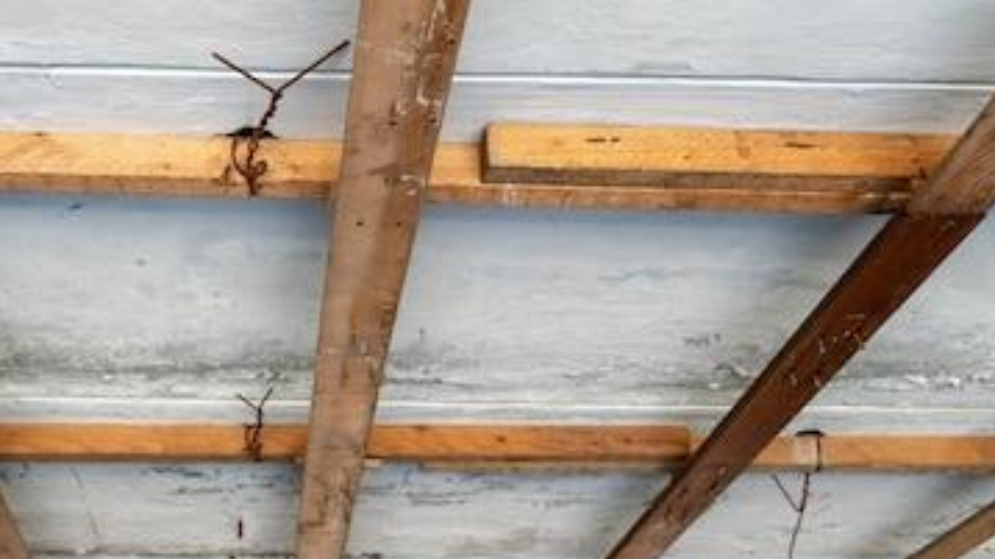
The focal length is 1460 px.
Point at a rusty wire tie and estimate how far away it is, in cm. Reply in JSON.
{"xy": [262, 126], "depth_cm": 134.0}
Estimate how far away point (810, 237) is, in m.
1.490
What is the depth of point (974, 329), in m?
1.628
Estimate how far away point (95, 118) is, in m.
1.337
